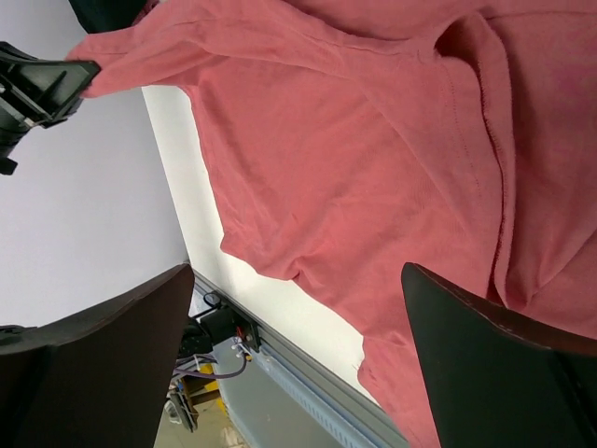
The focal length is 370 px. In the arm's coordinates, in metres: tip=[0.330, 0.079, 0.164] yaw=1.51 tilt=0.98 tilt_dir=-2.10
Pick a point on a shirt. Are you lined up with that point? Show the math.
Shirt: pixel (373, 140)
Spot straight below the gripper: (482, 189)
Gap right in the picture ~ -0.100 m
Gap up in the picture ~ 0.008 m
Picture right, in the arm's axes = (cos(yaw), sin(yaw)) = (cos(1.51), sin(1.51)) = (0.061, 0.998)
Picture up, in the arm's axes = (-sin(yaw), cos(yaw)) = (-0.998, 0.061)
Move = gap right * picture right + gap up * picture up = -0.100 * (0.061, 0.998) + 0.008 * (-0.998, 0.061) = (-0.014, -0.099) m
Goal = tip + move = (0.330, 0.079) + (-0.014, -0.099) = (0.316, -0.020) m
Distance to move = sqrt((-0.014)**2 + (-0.099)**2) = 0.100 m
Lined up (within 0.02 m)? 0.100 >= 0.02, so no
